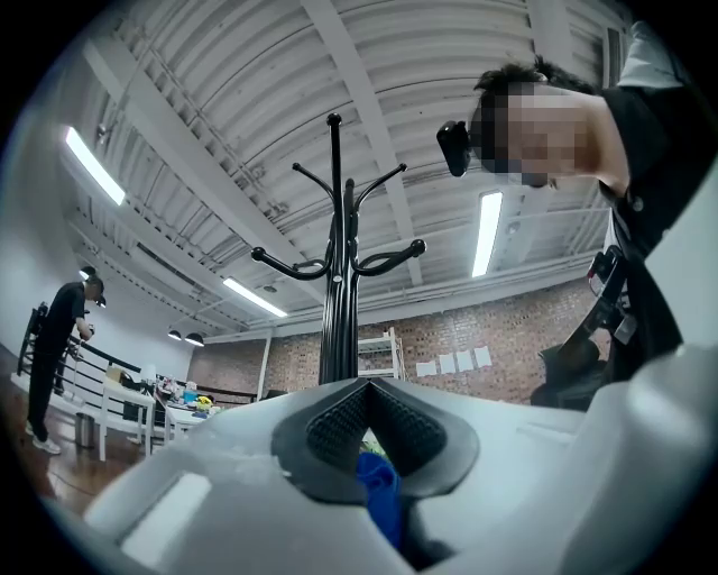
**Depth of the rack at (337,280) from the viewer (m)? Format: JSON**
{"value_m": 0.24}

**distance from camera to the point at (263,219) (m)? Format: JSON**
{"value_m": 1.76}

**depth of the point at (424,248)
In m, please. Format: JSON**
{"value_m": 0.22}

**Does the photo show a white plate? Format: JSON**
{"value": false}

